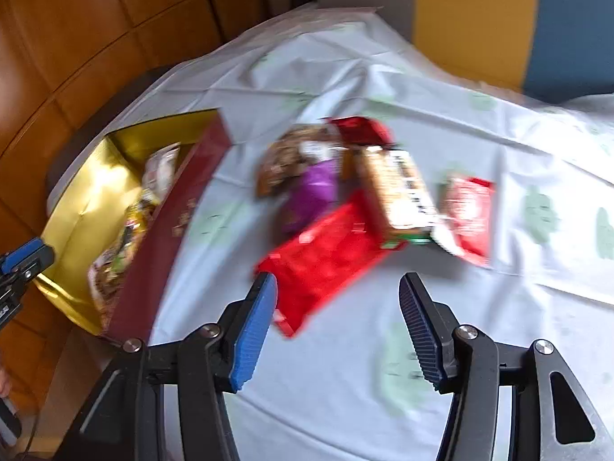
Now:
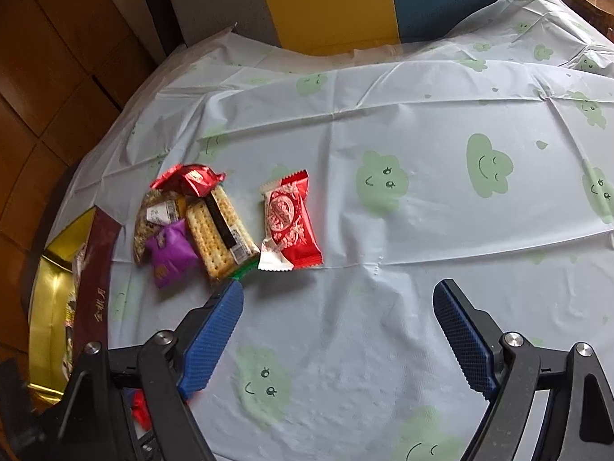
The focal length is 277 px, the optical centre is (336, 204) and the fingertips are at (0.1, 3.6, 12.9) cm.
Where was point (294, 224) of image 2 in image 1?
[477, 220]
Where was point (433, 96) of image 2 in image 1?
[577, 161]
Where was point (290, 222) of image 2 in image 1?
[474, 217]
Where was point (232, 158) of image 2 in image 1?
[405, 132]
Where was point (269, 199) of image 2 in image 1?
[454, 186]
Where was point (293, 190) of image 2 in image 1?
[481, 192]
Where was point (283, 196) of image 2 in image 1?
[469, 191]
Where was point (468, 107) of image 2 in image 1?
[599, 182]
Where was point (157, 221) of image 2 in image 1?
[313, 158]
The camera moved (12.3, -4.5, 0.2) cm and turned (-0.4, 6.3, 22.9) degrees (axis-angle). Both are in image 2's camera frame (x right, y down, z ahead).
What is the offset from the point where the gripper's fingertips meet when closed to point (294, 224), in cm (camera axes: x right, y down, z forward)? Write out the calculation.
In image 1: (477, 220)
Lens distortion: too large to triangulate
Estimated depth ≈ 20.9 cm
Right of the camera = (x - centre x) × depth / focal length = (294 - 336) × 20.9 / 277 = -3.2 cm
Down from the camera = (y - centre y) × depth / focal length = (224 - 204) × 20.9 / 277 = 1.5 cm
Offset = (right, down, depth) - fingertips = (-3.2, 1.5, 20.9) - (0.1, 3.6, 12.9) = (-3.3, -2.1, 8.0) cm
Would closing now pinch that exact spot? no
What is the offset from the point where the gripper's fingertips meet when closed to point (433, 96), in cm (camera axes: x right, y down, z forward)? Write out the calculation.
In image 1: (577, 161)
Lens distortion: too large to triangulate
Estimated depth ≈ 26.8 cm
Right of the camera ≈ 10.3 cm
Down from the camera ≈ -11.7 cm
Offset = (right, down, depth) - fingertips = (10.3, -11.7, 26.8) - (0.1, 3.6, 12.9) = (10.2, -15.3, 13.9) cm
Would closing now pinch that exact spot? no
